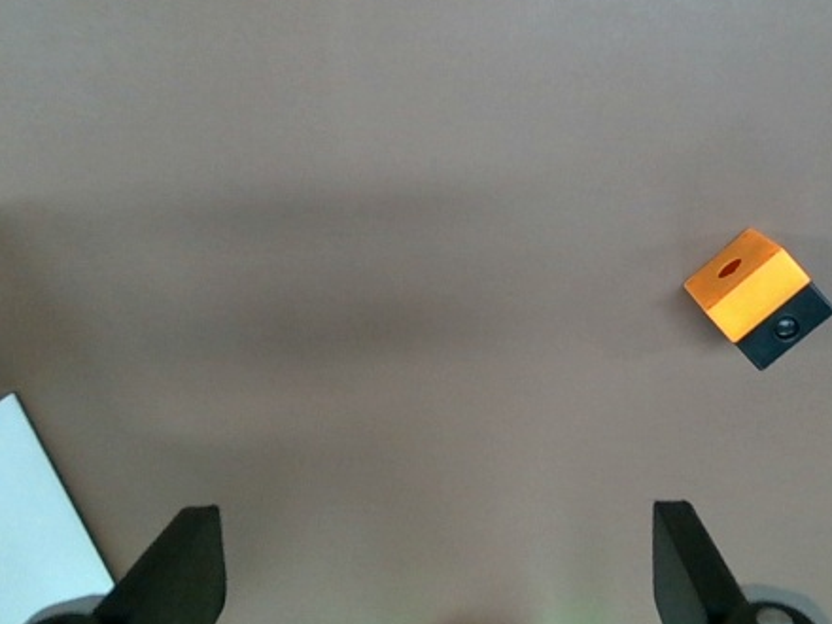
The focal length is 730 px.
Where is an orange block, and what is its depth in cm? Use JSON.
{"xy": [753, 277], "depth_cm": 52.8}
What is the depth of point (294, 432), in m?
0.644
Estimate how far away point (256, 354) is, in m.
0.627
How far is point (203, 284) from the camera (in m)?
0.613
